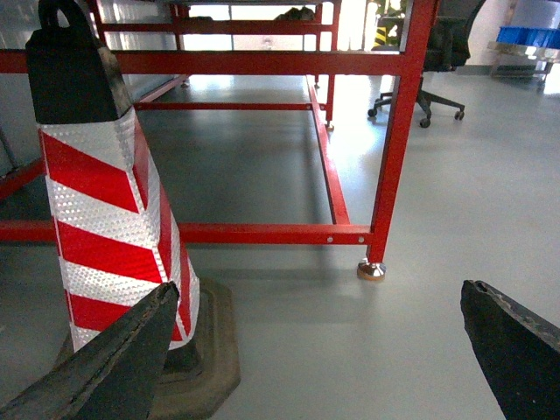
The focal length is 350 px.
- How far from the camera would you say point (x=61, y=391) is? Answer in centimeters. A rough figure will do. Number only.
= 6
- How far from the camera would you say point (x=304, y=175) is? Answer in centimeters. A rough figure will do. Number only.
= 157
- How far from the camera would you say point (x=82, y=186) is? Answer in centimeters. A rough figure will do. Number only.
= 51
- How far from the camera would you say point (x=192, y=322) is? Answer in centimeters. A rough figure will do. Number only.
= 69
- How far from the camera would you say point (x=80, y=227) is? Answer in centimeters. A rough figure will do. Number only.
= 53
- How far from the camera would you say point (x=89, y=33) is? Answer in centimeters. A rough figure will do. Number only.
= 45
